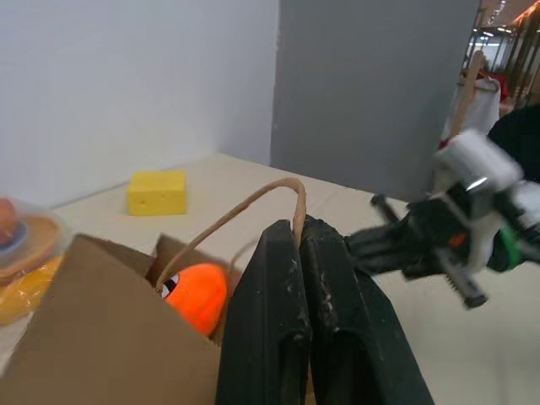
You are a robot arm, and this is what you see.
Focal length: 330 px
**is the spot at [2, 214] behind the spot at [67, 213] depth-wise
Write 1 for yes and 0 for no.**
0

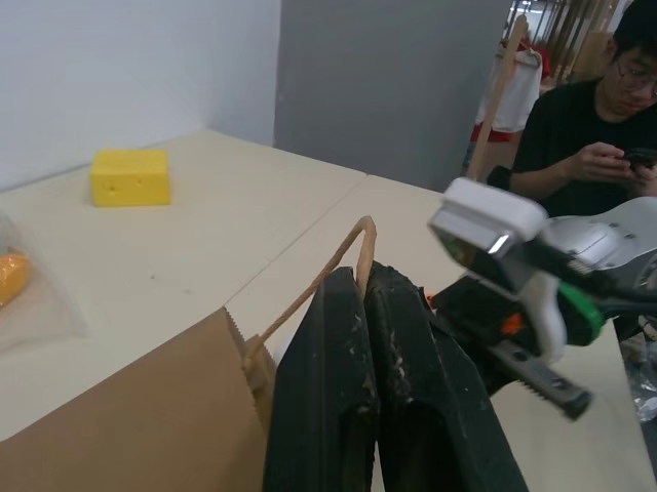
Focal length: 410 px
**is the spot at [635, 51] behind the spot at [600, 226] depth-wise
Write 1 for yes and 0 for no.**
1

